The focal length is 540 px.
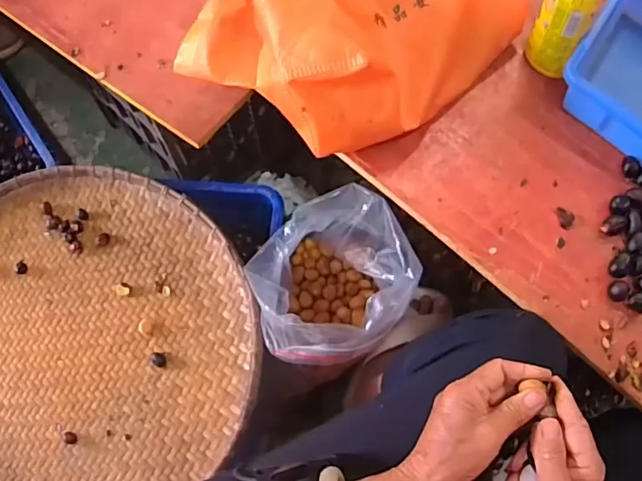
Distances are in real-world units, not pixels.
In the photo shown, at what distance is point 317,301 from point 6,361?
468 millimetres

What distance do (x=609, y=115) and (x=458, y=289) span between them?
45.0cm

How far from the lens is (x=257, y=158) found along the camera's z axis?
3.022 feet

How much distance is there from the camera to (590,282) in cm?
45.8

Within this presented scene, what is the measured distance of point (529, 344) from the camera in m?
0.405

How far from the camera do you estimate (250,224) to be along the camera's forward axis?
2.916 ft

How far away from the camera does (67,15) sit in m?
0.654

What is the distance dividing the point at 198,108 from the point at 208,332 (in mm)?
302

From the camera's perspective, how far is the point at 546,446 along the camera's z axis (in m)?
0.344

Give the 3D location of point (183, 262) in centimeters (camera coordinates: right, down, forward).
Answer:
(-19.5, 3.4, 75.6)

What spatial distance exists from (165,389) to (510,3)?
644 mm

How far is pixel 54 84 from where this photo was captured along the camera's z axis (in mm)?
1072

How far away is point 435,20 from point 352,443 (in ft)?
1.348

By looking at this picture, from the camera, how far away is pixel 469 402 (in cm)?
36.0

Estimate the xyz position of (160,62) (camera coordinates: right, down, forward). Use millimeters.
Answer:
(-197, -218, 615)

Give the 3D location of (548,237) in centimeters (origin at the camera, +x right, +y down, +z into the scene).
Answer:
(21.5, 0.5, 47.6)

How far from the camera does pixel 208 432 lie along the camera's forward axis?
0.651m

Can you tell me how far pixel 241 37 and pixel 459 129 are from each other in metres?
0.240
